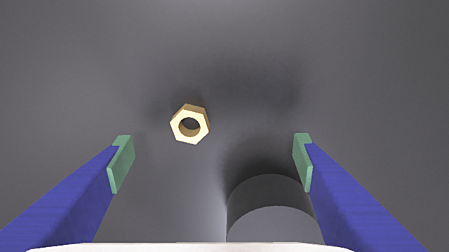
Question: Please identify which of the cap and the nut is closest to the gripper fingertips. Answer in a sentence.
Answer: Closest is the nut.

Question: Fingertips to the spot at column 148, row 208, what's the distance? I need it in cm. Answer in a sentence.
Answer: The fingertips are 8.0 cm from the spot at column 148, row 208.

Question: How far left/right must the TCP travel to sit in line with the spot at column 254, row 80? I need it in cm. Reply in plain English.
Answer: 2.2 cm to the right to line up with the spot at column 254, row 80.

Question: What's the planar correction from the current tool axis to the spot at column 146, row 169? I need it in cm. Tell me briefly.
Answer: Roughly 4.4 cm to the left and 3.1 cm down.

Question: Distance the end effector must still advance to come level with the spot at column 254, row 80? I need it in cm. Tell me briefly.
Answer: Roughly 2.3 cm ahead of the tips.

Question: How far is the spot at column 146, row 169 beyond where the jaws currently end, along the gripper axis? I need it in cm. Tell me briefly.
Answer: Approximately 2.0 cm.

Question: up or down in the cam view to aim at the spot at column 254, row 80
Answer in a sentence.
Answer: Camera frame says up.

